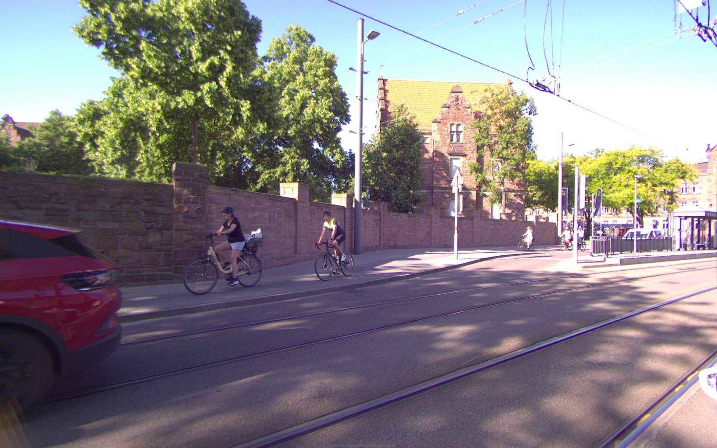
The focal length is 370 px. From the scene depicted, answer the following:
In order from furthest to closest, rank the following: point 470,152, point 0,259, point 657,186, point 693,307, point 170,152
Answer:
point 657,186 > point 470,152 > point 170,152 > point 693,307 > point 0,259

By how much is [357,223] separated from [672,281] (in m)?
11.3

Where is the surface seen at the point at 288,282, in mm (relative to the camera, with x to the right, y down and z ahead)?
(-1758, 1288, 8814)

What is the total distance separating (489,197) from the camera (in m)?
41.7

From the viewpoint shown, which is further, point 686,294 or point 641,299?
point 686,294

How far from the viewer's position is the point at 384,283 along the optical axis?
9.65 metres

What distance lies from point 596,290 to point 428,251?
10.2 m

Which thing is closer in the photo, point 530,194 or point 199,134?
point 199,134

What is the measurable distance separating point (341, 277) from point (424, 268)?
379 cm

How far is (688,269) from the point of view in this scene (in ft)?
46.5

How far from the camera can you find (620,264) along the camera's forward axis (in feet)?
52.5

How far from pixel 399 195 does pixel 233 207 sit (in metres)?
17.5

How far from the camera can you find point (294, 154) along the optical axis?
31.9 metres

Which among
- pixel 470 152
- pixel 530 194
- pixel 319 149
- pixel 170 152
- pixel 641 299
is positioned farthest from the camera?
pixel 530 194

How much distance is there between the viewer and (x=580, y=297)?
8.21 m

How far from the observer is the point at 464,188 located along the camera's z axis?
1715 inches

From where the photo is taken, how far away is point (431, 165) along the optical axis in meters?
43.5

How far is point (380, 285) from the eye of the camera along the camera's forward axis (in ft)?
31.2

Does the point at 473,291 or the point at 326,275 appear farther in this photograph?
the point at 326,275

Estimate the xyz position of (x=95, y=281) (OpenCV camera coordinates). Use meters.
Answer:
(-2.27, 0.45, 3.15)

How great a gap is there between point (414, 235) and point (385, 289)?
1461cm

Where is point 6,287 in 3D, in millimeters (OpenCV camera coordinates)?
(-2687, 443, 2782)

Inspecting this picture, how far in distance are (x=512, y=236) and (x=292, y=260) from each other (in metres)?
24.2
